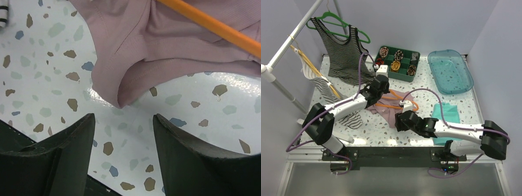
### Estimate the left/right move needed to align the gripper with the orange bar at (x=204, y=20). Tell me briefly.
Close to 0.082 metres to the right.

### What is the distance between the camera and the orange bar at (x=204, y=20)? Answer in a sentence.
The orange bar at (x=204, y=20) sits about 0.173 metres away.

